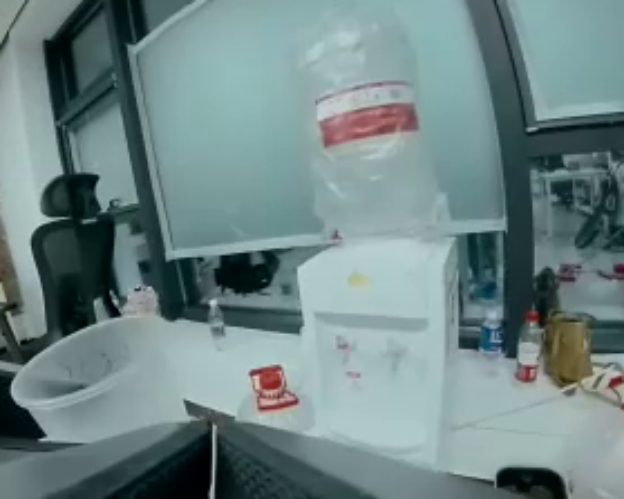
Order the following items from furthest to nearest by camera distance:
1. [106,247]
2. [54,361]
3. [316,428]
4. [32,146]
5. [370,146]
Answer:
[32,146], [106,247], [316,428], [370,146], [54,361]

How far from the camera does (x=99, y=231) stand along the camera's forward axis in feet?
4.145

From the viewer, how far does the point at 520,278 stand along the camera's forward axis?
3.376 feet

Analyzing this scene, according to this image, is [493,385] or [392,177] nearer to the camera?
[392,177]

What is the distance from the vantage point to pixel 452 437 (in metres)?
0.830

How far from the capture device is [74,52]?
1.922m

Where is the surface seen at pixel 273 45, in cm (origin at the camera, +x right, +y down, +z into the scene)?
(-12.2, -83.1, 127.6)

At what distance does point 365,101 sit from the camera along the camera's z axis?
63.2 centimetres

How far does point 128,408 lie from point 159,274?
183.8 centimetres

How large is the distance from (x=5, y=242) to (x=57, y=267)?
2.109 m

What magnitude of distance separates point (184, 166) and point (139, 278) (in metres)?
0.994

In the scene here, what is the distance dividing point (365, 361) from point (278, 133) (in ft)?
3.242

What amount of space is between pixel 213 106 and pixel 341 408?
1.352 m

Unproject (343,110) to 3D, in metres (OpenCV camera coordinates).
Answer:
(0.067, -0.266, 0.645)

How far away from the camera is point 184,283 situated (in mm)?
1870

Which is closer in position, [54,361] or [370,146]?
[54,361]

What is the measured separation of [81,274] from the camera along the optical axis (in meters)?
1.198

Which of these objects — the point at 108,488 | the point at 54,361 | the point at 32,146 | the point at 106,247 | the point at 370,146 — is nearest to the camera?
the point at 108,488

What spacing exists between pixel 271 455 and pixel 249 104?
1.492m

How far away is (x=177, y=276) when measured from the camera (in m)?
1.840

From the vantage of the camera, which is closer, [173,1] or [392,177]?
[392,177]

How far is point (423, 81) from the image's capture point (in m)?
1.102

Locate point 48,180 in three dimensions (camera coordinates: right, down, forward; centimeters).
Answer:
(-184.2, -52.9, 191.3)
